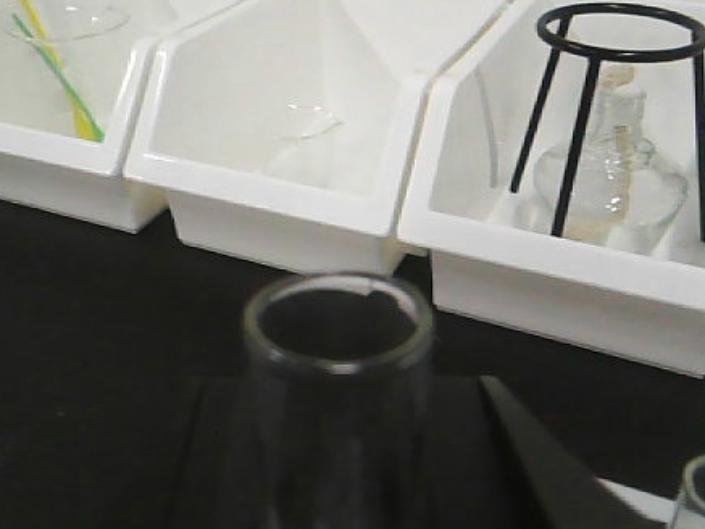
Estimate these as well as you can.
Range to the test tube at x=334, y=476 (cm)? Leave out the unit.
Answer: 8.9
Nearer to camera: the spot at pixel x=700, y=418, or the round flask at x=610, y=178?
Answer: spot at pixel x=700, y=418
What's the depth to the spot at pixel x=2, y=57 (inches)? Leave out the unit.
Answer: 20.1
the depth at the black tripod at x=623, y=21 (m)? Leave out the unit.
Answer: 0.433
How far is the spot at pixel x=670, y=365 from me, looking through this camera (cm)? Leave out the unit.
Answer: 37.6
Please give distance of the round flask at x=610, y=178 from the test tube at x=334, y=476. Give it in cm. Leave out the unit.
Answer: 35.9
